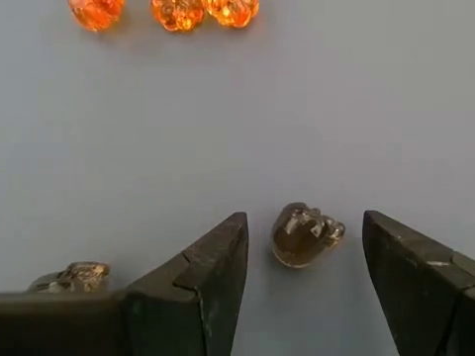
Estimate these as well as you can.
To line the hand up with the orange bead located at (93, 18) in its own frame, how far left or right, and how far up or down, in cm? 8.3 cm to the left; 7.1 cm up
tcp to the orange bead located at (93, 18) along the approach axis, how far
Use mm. about 48 mm
